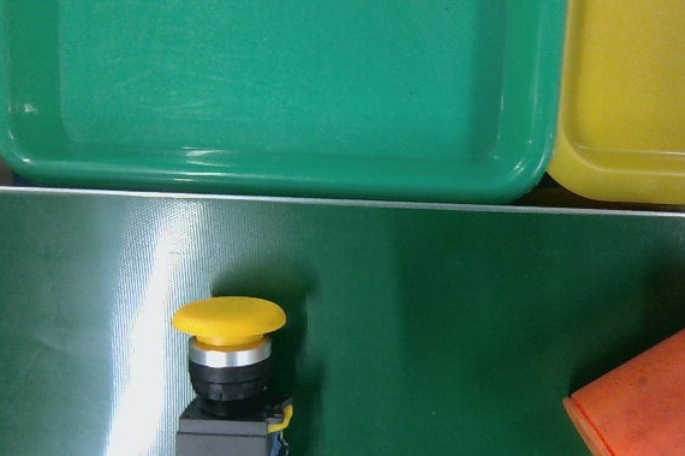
With the green tray at (349,99) as the goal, is the required motion of the yellow tray at (661,113) to the left or to the right in the image?
=> Left.
For the yellow tray at (661,113), the stationary target, which direction must the yellow-capped button be moved horizontally in the image?
=> Right.
Moving the green tray at (349,99) toward the yellow-capped button: up or down, as seen in the picture?
=> Down.
Considering only the image's vertical axis, to reach the yellow-capped button, which way does the yellow tray at (661,113) need to move?
=> Down.
